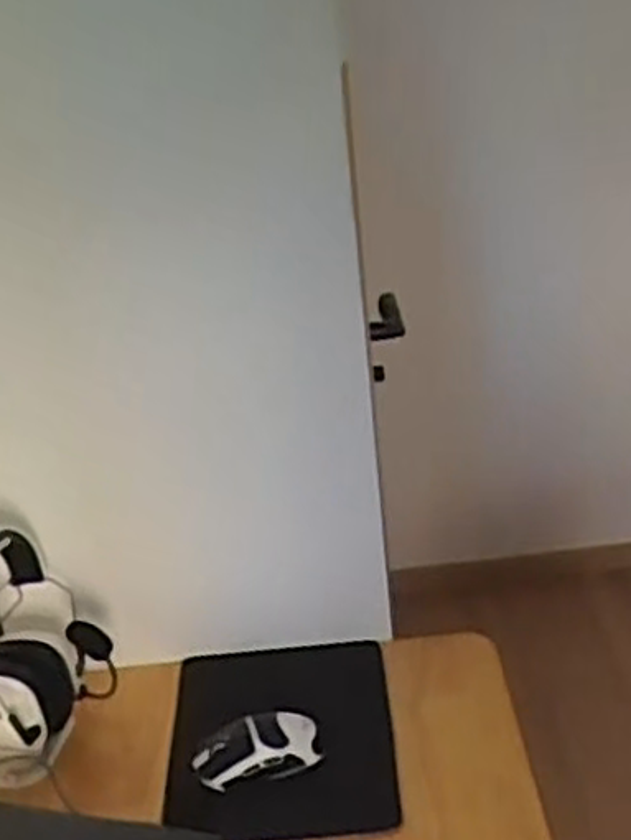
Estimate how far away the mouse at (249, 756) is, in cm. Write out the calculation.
Endpoints: (189, 764), (319, 733)
Physical size: about 12.4 cm
Size in the image = sqrt((319 - 189)^2 + (764 - 733)^2) = 134 px
Focal length: about 1090 px
Depth = focal length * physical size / size in the image = 1090 * 12.4 / 134 = 100.9 cm
